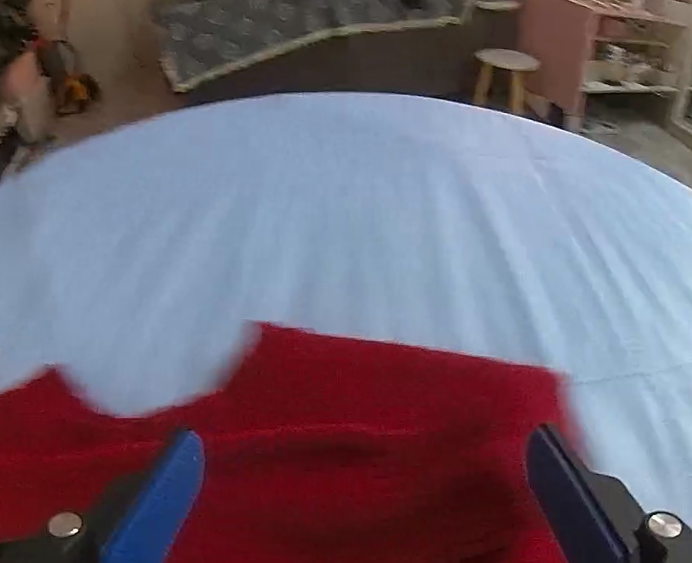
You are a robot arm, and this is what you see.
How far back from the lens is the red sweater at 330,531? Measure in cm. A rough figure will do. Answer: Its depth is about 18 centimeters.
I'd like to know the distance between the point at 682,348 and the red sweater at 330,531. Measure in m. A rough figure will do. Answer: It's about 0.24 meters.
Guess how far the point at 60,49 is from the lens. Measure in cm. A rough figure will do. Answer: Its depth is about 275 centimeters.
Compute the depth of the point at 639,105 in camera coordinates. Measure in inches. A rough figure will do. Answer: Close to 85 inches.
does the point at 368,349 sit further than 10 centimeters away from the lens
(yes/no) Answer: Yes
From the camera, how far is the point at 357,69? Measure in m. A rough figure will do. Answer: Maybe 1.96 meters.
